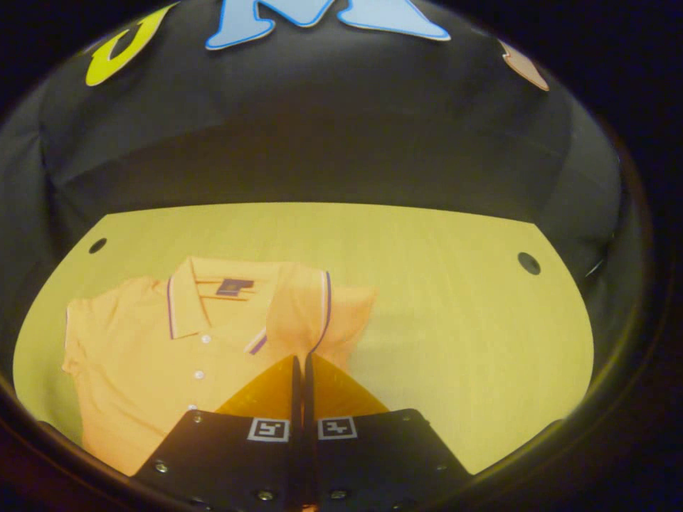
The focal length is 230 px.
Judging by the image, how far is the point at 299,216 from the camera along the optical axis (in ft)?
1.255

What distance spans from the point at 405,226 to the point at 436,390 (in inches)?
11.18

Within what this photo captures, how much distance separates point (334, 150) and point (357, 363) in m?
0.334

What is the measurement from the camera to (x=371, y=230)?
0.360 meters

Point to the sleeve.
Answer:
(311, 312)

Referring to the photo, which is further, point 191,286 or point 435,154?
point 435,154

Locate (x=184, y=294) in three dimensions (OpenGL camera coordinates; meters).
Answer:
(-0.184, -0.052, -0.219)

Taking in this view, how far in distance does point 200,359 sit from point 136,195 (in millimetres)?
480

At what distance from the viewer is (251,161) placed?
33.7cm

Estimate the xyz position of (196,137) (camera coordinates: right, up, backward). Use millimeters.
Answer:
(-232, 235, -279)

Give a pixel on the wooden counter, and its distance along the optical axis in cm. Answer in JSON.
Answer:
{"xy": [449, 320], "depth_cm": 22.6}

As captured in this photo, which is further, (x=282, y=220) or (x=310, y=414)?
(x=282, y=220)

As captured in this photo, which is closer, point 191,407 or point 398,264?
point 191,407

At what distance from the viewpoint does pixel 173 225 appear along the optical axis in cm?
34.9

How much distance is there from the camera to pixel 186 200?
0.394 metres

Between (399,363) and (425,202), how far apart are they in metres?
0.342

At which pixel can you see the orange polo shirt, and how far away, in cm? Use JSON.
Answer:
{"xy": [158, 369], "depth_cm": 14.4}

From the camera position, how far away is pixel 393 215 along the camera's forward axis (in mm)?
398

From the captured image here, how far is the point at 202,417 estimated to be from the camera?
0.051m

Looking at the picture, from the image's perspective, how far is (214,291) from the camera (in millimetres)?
237
